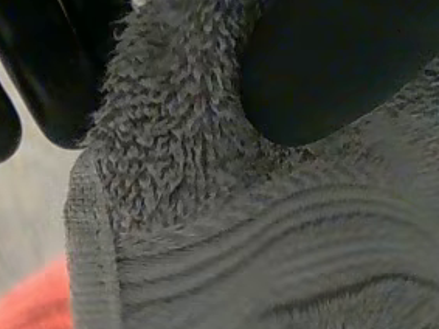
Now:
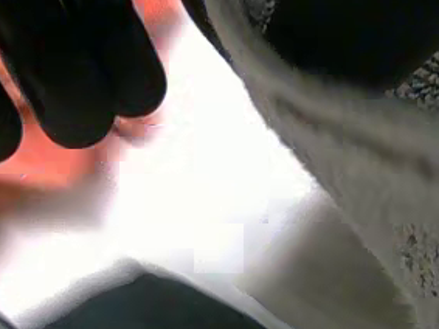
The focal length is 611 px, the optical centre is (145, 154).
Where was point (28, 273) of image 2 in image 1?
out of view
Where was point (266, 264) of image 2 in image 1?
out of view
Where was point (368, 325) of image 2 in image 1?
out of view
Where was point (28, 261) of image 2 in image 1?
out of view
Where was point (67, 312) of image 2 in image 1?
out of view
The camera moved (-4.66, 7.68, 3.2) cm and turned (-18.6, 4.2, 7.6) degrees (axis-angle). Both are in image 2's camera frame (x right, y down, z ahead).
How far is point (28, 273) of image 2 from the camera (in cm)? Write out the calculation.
Match in image 1: out of view, so can't triangulate
Depth by eye ≈ 44.9 cm
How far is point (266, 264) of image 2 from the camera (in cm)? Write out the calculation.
Match in image 1: out of view, so can't triangulate
Depth by eye ≈ 30.7 cm
